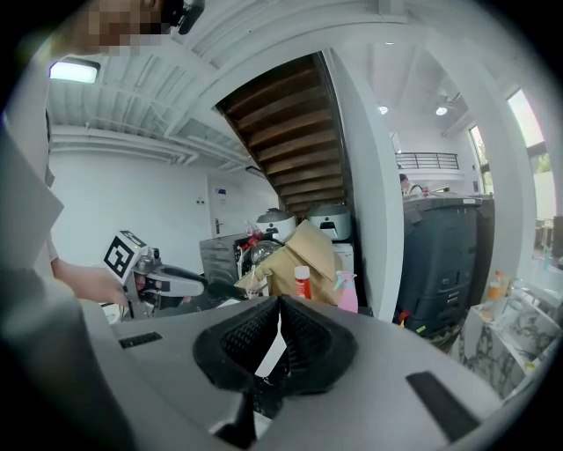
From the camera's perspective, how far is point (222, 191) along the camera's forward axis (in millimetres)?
2832

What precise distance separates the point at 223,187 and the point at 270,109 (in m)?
2.055

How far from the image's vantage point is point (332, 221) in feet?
4.750

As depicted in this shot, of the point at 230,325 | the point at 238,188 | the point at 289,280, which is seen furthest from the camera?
the point at 238,188

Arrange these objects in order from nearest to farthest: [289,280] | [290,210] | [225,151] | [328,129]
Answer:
[289,280] < [328,129] < [225,151] < [290,210]

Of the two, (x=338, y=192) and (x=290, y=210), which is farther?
(x=290, y=210)

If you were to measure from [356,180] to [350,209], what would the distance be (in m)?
0.804

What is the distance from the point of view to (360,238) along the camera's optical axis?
5.766ft

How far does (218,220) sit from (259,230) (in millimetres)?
1852

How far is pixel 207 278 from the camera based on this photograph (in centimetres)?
118.9

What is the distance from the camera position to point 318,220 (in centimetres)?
152.8

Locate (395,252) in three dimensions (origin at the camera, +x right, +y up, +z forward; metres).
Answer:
(0.608, -0.128, 0.583)

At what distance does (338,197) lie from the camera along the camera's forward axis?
2.328 metres

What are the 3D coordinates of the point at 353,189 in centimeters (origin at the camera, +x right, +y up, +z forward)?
(129.6, 71.0, 221.6)

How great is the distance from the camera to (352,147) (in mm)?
1427

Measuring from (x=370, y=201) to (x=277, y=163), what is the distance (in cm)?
156.6

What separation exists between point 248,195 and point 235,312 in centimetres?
374.1

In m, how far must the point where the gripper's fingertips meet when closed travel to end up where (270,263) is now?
0.570

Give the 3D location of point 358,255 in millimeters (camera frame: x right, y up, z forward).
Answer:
(1202, -418, 1914)

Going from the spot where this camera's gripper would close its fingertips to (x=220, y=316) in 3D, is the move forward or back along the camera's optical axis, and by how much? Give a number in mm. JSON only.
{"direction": "back", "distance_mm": 41}

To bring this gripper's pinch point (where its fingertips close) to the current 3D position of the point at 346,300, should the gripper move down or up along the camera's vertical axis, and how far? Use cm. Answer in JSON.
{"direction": "down", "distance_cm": 22.6}

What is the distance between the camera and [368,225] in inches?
44.89

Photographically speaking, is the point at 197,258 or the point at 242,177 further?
the point at 242,177

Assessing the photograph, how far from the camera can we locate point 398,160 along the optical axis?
3.931 meters

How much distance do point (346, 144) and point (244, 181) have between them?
2648 millimetres

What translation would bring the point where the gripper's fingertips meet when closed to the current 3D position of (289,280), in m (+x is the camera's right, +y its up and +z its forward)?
(0.044, -0.203, 0.523)
